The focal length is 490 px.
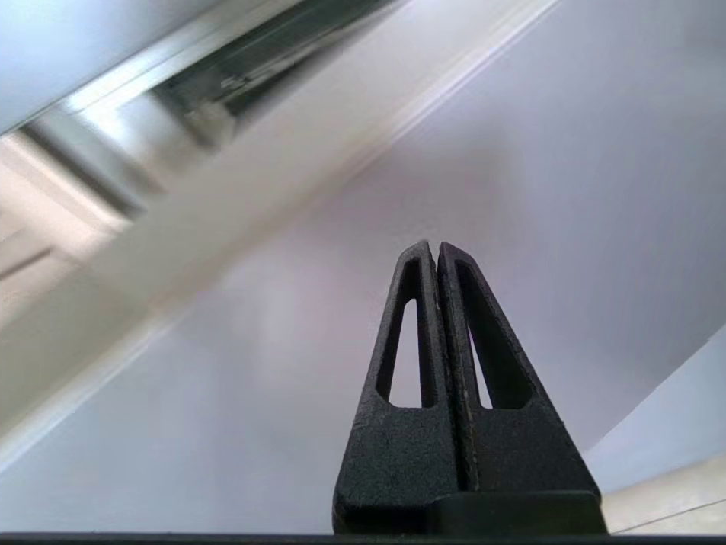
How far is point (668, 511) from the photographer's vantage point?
100.5 cm

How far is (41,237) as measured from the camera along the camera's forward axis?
1.486 ft

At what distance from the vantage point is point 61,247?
18.25 inches

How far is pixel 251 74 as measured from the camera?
38.7 cm

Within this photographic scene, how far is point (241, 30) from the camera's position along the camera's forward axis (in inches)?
14.23

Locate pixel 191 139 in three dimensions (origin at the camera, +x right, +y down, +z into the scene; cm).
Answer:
(-14.0, -10.9, 41.4)

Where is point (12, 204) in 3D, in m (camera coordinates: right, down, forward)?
(-0.291, -0.056, 0.429)

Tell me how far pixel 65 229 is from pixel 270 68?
0.235 meters

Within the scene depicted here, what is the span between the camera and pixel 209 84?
1.269 feet

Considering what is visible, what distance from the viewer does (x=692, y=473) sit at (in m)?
1.019

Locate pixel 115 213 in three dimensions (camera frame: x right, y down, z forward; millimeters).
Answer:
(-219, -53, 453)

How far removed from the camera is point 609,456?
0.871m

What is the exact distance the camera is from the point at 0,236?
17.54 inches

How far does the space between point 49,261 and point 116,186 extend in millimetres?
118
